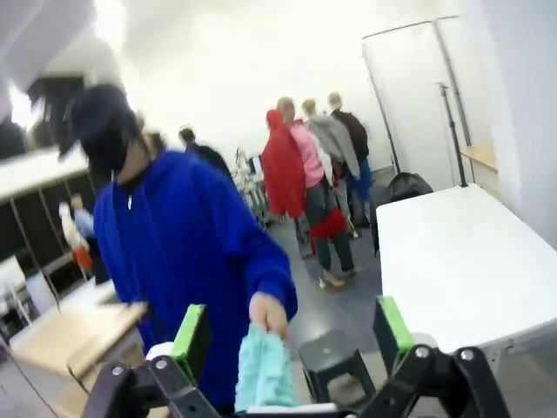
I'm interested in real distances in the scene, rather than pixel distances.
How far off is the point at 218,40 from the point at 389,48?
2724mm

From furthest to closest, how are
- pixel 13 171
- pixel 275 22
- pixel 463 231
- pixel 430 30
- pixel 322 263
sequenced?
pixel 13 171, pixel 275 22, pixel 430 30, pixel 322 263, pixel 463 231

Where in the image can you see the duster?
(261, 375)

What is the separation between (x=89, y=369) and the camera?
365mm

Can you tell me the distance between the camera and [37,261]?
5415mm

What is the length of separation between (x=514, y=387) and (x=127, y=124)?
5.939 ft

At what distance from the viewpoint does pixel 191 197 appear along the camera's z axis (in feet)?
2.413

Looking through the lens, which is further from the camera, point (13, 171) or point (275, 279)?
point (13, 171)

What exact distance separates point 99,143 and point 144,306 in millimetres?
413

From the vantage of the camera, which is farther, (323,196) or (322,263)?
(322,263)

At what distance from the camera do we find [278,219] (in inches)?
209.48

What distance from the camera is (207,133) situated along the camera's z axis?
504.5 centimetres

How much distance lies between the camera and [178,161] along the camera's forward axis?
0.771 metres

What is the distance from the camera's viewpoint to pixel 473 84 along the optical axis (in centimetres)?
283.8

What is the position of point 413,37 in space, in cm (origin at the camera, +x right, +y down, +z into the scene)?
(157.1, -208.7, 299.5)

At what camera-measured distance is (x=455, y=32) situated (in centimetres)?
274.3

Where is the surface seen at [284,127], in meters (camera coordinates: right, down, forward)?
(0.041, -0.693, 2.383)

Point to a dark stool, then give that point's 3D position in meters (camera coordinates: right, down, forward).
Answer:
(335, 362), at (0.253, 0.654, 1.281)

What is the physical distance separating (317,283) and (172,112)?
4.001 m
